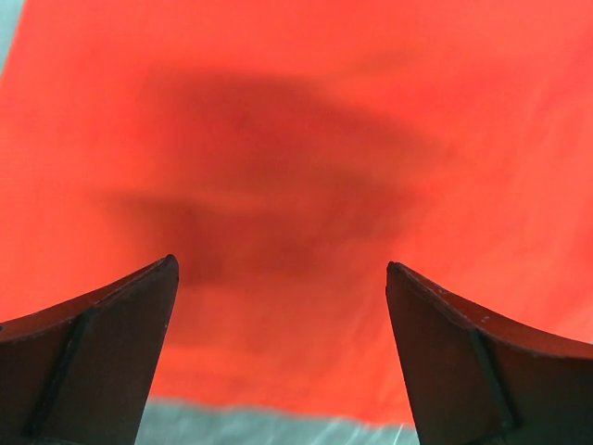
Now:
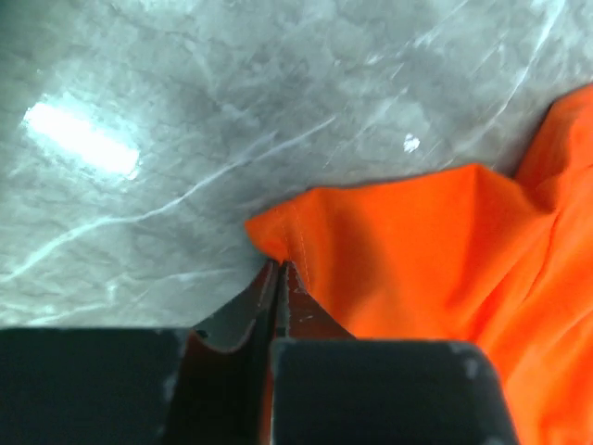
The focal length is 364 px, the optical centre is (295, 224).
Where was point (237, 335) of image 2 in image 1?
on the gripper
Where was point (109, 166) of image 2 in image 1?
out of view
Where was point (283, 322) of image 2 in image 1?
on the gripper
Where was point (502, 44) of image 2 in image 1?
out of view
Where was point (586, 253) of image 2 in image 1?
out of view
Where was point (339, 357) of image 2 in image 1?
on the gripper
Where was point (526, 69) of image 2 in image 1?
out of view
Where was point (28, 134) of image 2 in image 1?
out of view
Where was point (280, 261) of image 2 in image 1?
moved
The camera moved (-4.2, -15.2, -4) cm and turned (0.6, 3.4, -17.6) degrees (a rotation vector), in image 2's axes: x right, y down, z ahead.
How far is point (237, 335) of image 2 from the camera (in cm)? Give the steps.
In image 1: it moves with the camera, so can't triangulate
Depth ≈ 7.5 cm
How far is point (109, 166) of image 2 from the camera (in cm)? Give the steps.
In image 1: out of view, so can't triangulate
Depth ≈ 11.9 cm
